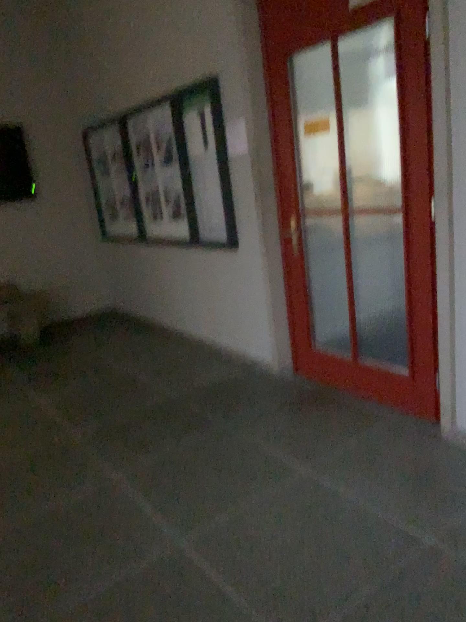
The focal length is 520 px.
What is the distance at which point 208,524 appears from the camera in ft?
7.14

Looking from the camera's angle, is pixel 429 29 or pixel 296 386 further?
pixel 296 386

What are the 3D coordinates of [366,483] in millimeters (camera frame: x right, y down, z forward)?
(600, 799, 2324)

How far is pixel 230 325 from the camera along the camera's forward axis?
398 cm

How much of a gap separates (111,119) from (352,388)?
334cm

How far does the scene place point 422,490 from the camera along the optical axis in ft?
7.31

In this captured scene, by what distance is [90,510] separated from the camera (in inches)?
93.9

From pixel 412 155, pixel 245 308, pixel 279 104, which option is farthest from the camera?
pixel 245 308

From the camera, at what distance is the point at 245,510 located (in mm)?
2236

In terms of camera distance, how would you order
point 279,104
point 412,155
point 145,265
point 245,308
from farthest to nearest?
point 145,265
point 245,308
point 279,104
point 412,155

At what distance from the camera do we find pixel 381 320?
2836 millimetres

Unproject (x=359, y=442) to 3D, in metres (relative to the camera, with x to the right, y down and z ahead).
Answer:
(0.65, 0.71, 2.67)

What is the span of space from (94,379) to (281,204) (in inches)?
79.1

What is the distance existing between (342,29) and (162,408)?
241 centimetres

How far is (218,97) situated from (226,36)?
1.18 feet

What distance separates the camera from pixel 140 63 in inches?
163

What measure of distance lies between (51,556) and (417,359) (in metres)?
1.91

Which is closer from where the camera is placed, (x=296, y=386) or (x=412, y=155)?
(x=412, y=155)

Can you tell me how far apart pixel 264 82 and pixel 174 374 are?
2141 mm

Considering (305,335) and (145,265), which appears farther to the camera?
(145,265)

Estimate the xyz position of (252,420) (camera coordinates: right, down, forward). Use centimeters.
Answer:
(12, 68, 306)

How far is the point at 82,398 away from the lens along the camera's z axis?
3.71 meters

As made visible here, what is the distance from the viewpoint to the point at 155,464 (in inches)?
106
